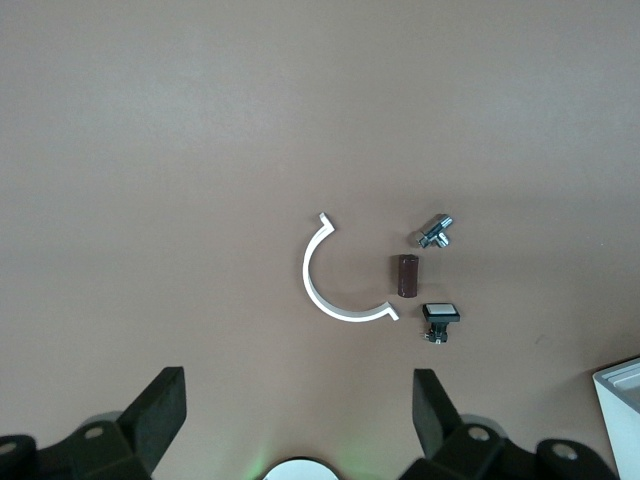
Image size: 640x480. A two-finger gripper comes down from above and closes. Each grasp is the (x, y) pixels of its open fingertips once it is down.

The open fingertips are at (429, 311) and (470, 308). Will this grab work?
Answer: No

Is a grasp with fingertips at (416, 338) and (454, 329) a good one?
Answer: Yes

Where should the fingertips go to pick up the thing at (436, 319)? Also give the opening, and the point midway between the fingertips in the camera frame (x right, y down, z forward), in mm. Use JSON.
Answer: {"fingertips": [[412, 312], [463, 314]], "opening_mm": 81, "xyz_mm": [182, 110, 611]}

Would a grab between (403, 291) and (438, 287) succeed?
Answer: No

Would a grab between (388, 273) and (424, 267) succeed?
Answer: Yes

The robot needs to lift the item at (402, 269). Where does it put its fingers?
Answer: [[391, 274], [421, 273]]

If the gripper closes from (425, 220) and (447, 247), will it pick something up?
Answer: Yes

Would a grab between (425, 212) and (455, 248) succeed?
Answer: Yes

